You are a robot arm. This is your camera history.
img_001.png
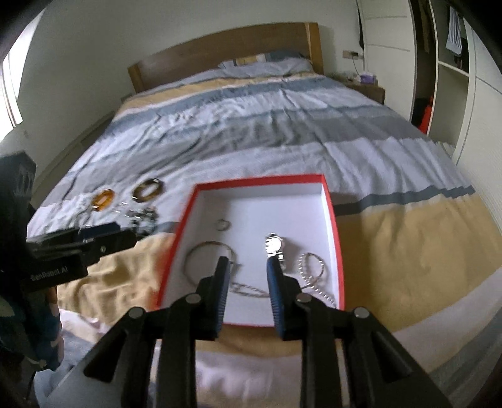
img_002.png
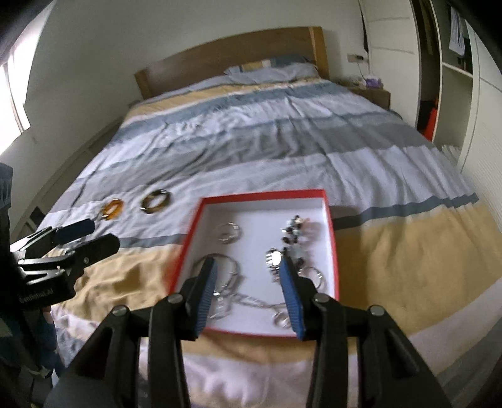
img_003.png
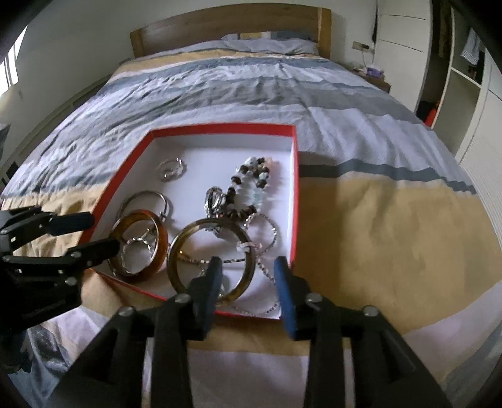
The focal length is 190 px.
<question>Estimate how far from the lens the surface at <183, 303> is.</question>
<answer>7.3 centimeters</answer>
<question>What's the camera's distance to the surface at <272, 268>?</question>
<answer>15.1 centimeters</answer>
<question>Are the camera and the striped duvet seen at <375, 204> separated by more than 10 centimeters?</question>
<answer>Yep</answer>
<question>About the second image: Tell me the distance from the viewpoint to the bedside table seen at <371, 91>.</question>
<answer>114.3 centimeters</answer>
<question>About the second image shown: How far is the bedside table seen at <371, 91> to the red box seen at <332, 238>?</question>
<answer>168.9 centimeters</answer>
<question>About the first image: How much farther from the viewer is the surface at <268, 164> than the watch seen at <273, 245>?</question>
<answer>11.8 centimeters</answer>
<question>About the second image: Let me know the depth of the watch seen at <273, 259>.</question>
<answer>25.3 centimeters</answer>
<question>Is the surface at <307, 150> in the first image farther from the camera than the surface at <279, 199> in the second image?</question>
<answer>Yep</answer>
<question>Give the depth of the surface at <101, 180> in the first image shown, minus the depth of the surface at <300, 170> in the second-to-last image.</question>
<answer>13.5 centimeters</answer>
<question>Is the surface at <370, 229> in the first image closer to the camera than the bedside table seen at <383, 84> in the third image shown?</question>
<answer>Yep</answer>
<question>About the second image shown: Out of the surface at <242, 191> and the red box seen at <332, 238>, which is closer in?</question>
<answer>The red box seen at <332, 238></answer>
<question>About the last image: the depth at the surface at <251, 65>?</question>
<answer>67.1 centimeters</answer>
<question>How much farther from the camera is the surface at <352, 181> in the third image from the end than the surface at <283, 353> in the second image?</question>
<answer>12.3 centimeters</answer>
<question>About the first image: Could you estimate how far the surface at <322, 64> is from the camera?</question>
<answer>128.3 centimeters</answer>
